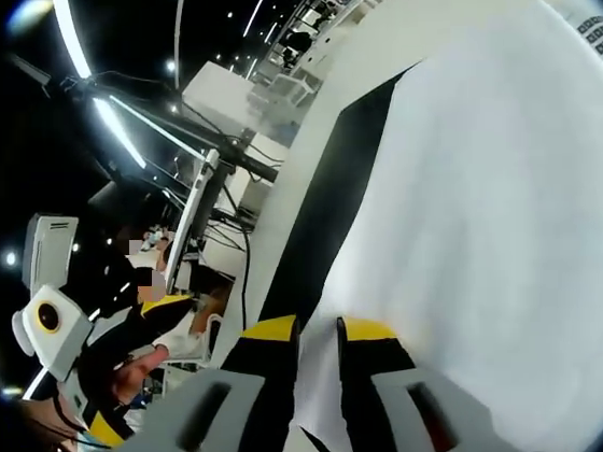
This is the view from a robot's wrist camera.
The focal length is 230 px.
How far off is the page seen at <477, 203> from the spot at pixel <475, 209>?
0.3 cm
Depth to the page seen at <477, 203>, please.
7.4 cm
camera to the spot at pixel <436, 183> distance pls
10.0 cm
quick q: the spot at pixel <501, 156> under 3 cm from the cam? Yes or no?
no
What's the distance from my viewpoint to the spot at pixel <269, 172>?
53.2 cm
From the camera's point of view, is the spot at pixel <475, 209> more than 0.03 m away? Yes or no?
yes
